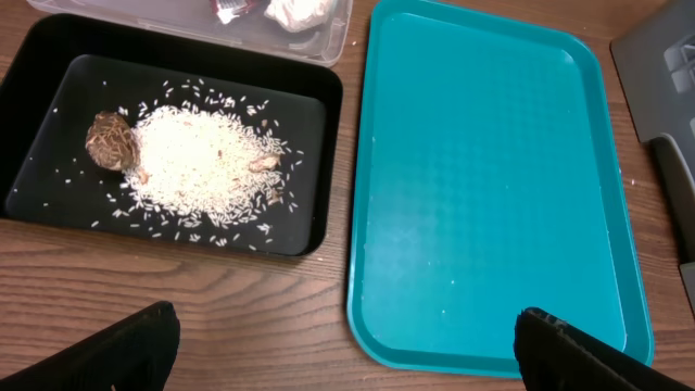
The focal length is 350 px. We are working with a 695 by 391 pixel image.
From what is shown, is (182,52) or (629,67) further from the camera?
(629,67)

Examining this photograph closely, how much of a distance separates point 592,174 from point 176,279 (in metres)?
0.452

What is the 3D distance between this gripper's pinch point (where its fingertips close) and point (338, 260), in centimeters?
22.8

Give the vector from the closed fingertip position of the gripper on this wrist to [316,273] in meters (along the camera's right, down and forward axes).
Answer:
(-0.027, 0.034, 0.219)

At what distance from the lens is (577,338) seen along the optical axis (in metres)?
0.074

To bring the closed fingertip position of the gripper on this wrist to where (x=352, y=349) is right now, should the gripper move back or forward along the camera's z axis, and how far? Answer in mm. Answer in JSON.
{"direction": "forward", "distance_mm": 204}

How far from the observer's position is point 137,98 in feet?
1.087

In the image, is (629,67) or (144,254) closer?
(144,254)

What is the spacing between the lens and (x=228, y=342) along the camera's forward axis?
28.3 centimetres

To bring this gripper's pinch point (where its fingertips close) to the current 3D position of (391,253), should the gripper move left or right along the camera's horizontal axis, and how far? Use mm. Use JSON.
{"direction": "right", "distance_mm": 41}

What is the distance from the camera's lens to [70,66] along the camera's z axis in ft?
1.078

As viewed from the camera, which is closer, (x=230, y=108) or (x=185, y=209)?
(x=185, y=209)

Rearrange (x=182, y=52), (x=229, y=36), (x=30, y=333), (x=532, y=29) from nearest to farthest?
(x=30, y=333), (x=182, y=52), (x=229, y=36), (x=532, y=29)

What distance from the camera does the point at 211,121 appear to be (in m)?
0.337

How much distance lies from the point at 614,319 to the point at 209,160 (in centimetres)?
42.8

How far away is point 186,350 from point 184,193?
0.129 metres

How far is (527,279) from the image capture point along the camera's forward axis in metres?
0.348

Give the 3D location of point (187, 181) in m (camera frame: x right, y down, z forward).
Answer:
(-0.144, -0.013, 0.314)

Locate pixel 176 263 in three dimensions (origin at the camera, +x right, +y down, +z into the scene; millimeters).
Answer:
(-144, 56, 294)

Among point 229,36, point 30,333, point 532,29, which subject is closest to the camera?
point 30,333

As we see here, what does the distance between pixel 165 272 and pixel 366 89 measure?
0.257 metres

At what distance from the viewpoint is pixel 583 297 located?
1.162ft

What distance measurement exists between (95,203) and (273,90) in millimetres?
190

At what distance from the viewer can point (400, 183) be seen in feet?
1.168

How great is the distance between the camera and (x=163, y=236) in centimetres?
29.6

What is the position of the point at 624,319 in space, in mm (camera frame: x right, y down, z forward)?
(280, 125, 354)
